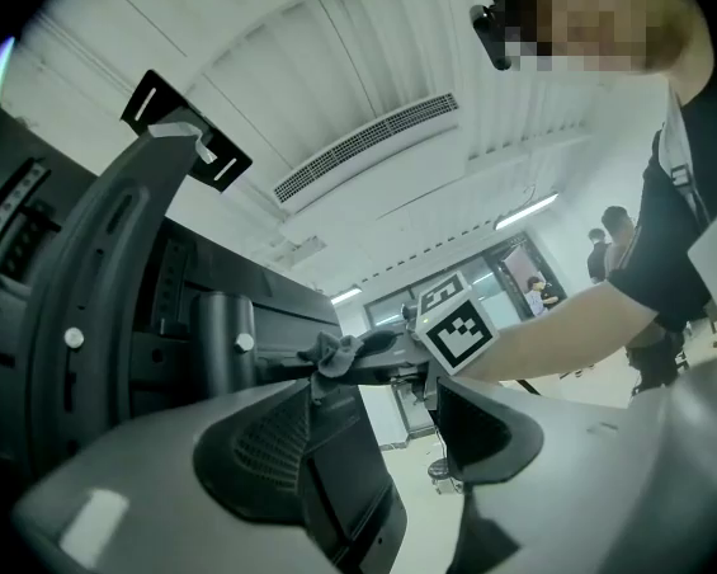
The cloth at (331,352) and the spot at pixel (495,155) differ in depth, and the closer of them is the cloth at (331,352).
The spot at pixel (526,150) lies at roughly 1.37 meters from the camera.
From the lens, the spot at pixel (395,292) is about 3.80 meters away.
